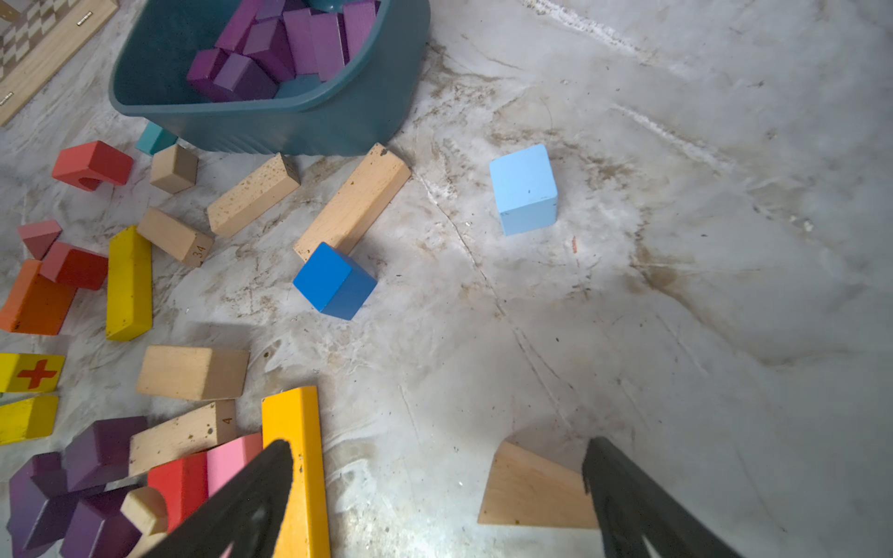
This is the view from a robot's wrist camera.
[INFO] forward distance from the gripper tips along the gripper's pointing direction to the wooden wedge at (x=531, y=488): 13 millimeters.
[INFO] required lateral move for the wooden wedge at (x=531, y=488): Right.
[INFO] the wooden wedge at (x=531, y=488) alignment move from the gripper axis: 35 millimeters right, 36 millimeters down.
